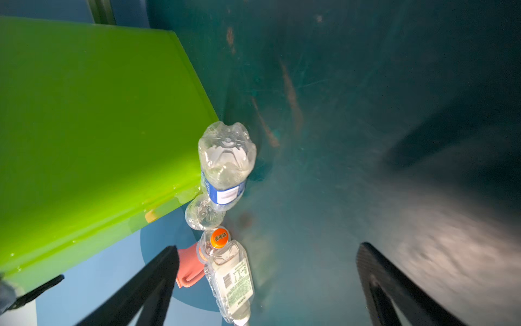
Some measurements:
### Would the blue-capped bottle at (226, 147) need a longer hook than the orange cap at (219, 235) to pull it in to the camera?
no

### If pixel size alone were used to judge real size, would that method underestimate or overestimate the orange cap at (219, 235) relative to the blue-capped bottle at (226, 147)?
underestimate

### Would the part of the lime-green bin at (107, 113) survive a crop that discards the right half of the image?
yes

